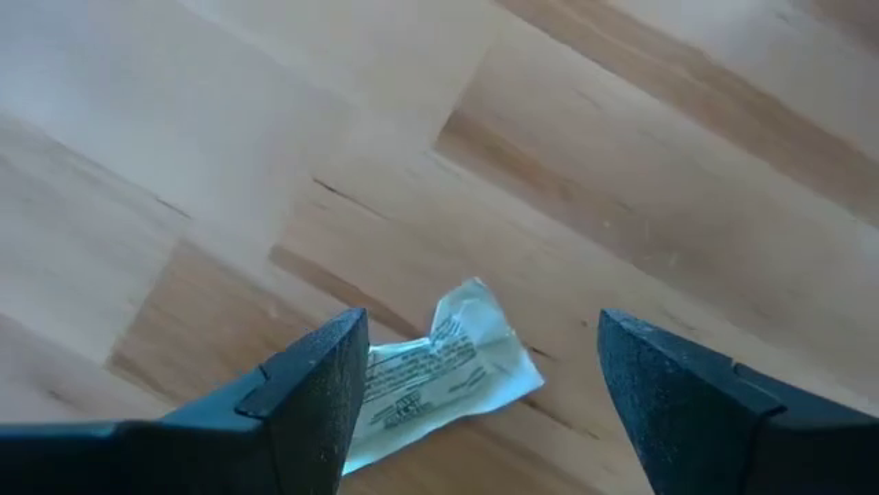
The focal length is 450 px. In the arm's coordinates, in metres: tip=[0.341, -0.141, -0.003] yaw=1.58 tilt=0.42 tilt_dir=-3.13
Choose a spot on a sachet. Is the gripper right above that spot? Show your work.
Sachet: at (437, 370)
Spot straight below the gripper: (486, 320)
Gap right in the image: about -0.013 m
Gap up in the image: about -0.013 m
Image right, in the arm's axes = (cos(yaw), sin(yaw)) = (cos(1.58), sin(1.58)) = (-0.009, 1.000)
Image up, in the arm's axes = (-sin(yaw), cos(yaw)) = (-1.000, -0.009)
Move = gap right * image right + gap up * image up = -0.013 * (-0.009, 1.000) + (-0.013) * (-1.000, -0.009) = (0.013, -0.013) m
Target = tip + move = (0.341, -0.141) + (0.013, -0.013) = (0.354, -0.154) m
Distance to move = sqrt(0.013^2 + (-0.013)^2) = 0.018 m
Lined up (within 0.02 m)? 0.018 < 0.02, so yes
